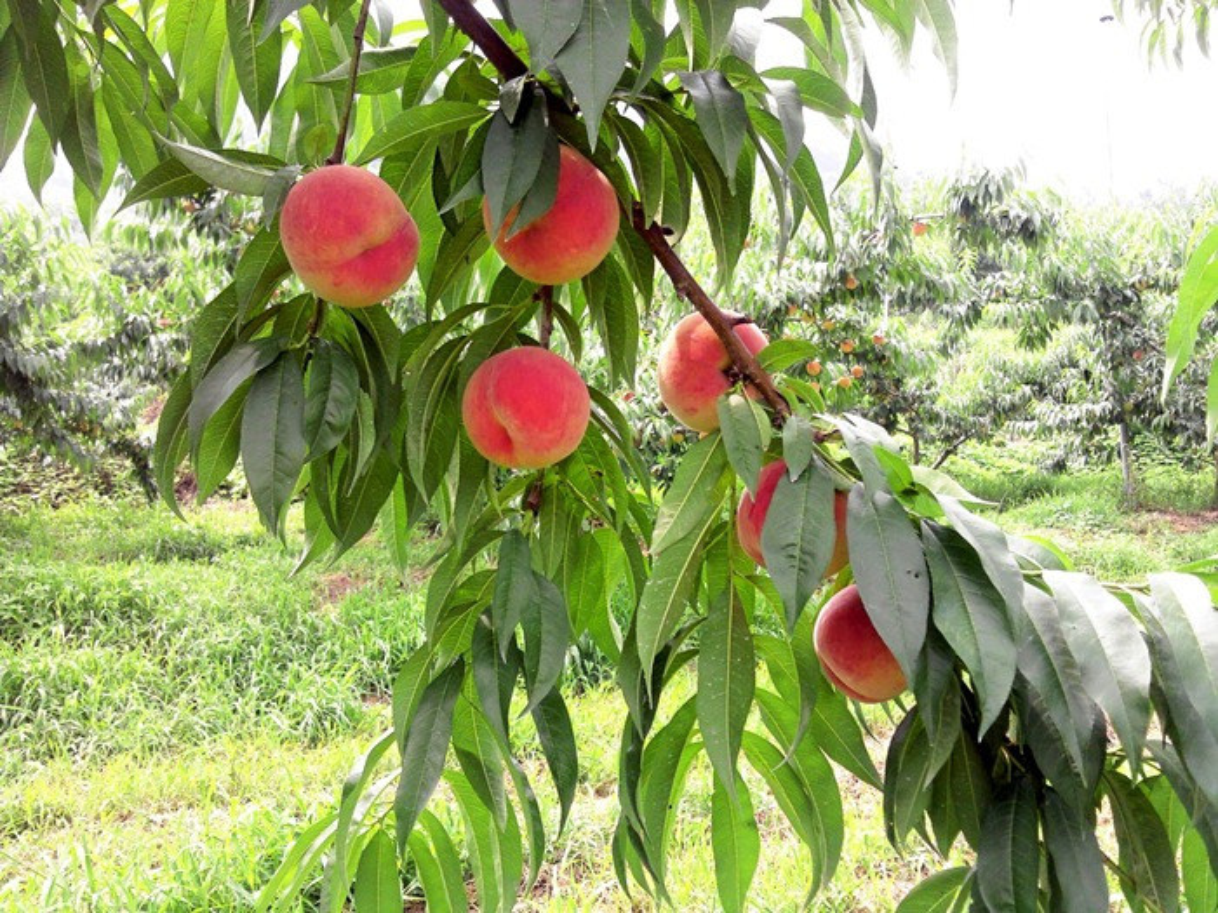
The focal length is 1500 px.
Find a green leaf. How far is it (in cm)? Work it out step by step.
Location: (1055, 687)
Endpoints: (1030, 588), (1083, 792)
Size in pixels = √((1083 - 1030)² + (792 - 588)²) = 211 px
True size ≈ 11.0 cm
Depth = focal length × true size / size in pixels = 1500 × 11.0 / 211 = 78.2 cm
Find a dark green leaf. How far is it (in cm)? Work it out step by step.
Location: (971, 618)
Endpoints: (936, 526), (1001, 710)
Size in pixels = √((1001 - 936)² + (710 - 526)²) = 195 px
True size ≈ 10.1 cm
Depth = focal length × true size / size in pixels = 1500 × 10.1 / 195 = 77.7 cm
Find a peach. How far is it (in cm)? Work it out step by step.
Location: (348, 235)
Endpoints: (301, 178), (394, 291)
Size in pixels = √((394 - 301)² + (291 - 178)²) = 146 px
True size ≈ 8.3 cm
Depth = focal length × true size / size in pixels = 1500 × 8.3 / 146 = 85.3 cm
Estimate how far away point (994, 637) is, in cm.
77.0
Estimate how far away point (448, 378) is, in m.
0.981
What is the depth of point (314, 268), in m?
0.842
